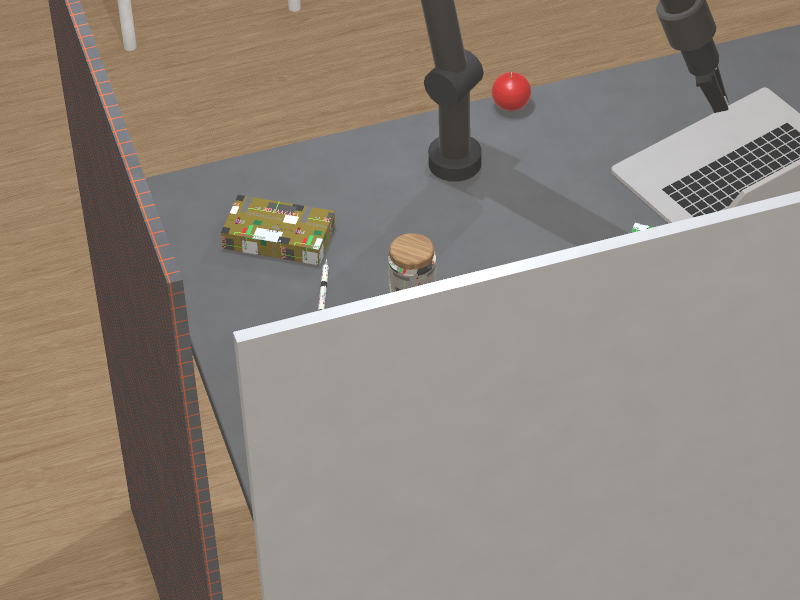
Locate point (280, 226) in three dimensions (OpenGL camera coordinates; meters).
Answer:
(-0.186, 0.115, -3.933)

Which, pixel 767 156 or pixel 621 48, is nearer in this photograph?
pixel 767 156

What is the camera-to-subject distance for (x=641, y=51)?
18.043 feet

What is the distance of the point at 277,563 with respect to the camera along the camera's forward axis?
3564 millimetres

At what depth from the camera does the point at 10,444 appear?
4.76 meters

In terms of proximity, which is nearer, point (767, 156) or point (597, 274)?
point (597, 274)

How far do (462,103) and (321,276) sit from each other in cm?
35.2

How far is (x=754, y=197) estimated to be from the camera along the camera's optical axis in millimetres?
3800

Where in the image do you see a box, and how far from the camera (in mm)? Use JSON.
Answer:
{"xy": [278, 229], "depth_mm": 3928}

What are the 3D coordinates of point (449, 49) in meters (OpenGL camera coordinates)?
(0.076, 0.385, -3.877)

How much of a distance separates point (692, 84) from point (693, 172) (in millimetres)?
229

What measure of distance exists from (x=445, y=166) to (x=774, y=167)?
1.727 feet

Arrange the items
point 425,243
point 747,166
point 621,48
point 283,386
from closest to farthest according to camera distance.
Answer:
point 283,386, point 425,243, point 747,166, point 621,48

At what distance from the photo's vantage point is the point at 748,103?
4.14 m

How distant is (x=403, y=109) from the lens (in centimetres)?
538.8

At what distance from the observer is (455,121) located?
397.2 cm

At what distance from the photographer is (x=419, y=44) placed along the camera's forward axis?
18.162ft

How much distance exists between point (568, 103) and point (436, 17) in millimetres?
412

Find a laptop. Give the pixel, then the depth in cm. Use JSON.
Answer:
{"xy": [720, 160], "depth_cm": 404.5}
